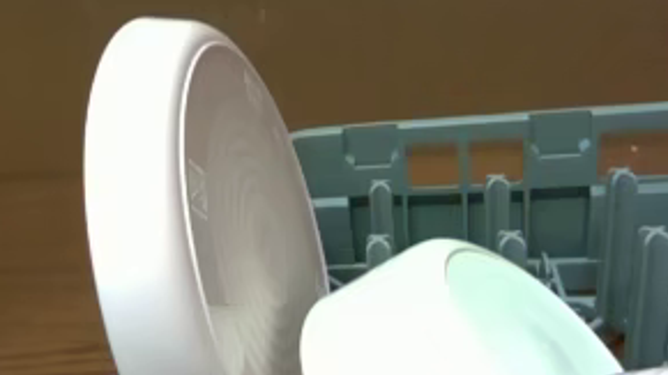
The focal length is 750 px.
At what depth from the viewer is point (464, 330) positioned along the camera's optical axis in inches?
8.76

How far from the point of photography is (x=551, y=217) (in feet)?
1.433

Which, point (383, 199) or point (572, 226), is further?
point (572, 226)

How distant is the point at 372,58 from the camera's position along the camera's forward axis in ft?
1.978

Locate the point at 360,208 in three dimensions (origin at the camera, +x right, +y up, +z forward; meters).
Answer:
(0.013, -0.012, 0.439)

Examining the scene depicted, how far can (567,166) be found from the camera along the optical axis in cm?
42.1

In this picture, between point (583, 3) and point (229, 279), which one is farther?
point (583, 3)

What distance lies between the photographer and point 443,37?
59.3 centimetres

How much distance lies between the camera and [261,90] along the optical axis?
0.997ft

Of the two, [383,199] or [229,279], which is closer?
[229,279]

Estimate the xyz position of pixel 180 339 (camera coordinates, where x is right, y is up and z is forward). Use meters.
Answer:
(-0.040, -0.039, 0.189)

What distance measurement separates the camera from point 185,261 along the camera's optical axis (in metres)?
0.192

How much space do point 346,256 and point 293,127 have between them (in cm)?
21.3

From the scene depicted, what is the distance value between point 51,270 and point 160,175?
1.177 feet

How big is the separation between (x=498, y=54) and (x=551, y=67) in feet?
0.129

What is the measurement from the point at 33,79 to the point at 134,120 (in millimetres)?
488

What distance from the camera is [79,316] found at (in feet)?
1.492

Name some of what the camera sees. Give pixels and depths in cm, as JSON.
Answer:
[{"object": "upright plate", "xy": [203, 318], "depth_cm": 19.3}]
